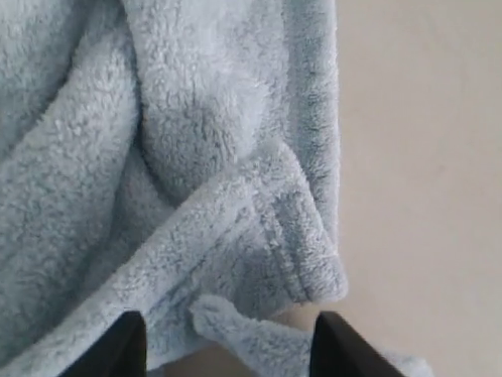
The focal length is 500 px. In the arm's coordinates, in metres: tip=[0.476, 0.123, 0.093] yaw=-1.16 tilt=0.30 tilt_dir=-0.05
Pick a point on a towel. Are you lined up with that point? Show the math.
Towel: at (128, 150)
Where the gripper would land: (207, 287)
Gap right in the image ~ -0.030 m
Gap up in the image ~ 0.049 m
Image right, in the arm's axes = (cos(yaw), sin(yaw)) = (cos(-1.16), sin(-1.16)) = (0.399, -0.917)
Image up, in the arm's axes = (-sin(yaw), cos(yaw)) = (0.917, 0.399)
Move = gap right * image right + gap up * image up = -0.030 * (0.399, -0.917) + 0.049 * (0.917, 0.399) = (0.033, 0.047) m
Target = tip + move = (0.476, 0.123) + (0.033, 0.047) = (0.509, 0.170) m
Distance to move = sqrt(0.033**2 + 0.047**2) = 0.057 m
Lined up (within 0.02 m)? 0.057 >= 0.02, so no
